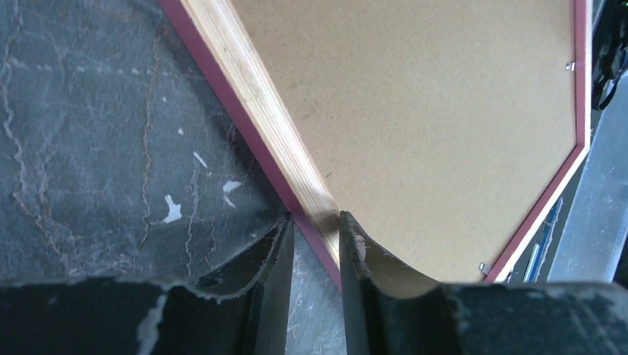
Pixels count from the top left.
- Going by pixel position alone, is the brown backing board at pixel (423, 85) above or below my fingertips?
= above
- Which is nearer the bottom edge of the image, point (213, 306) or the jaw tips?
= point (213, 306)
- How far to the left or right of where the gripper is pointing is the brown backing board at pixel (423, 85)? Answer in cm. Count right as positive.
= 6.5
